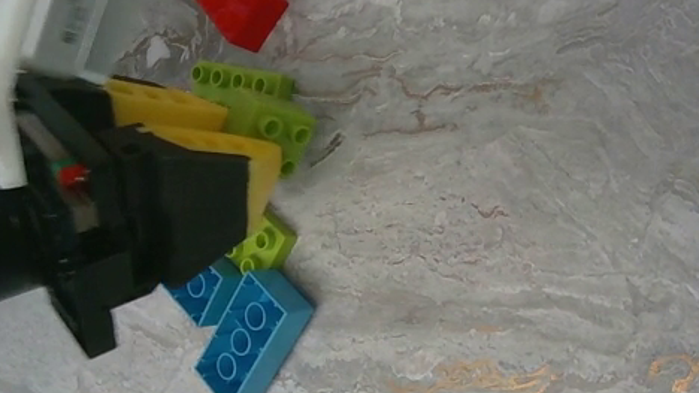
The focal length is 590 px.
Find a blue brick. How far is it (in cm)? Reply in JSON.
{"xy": [262, 325], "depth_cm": 27.0}
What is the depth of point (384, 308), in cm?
26.2
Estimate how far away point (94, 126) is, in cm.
21.4
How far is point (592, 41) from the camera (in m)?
0.21
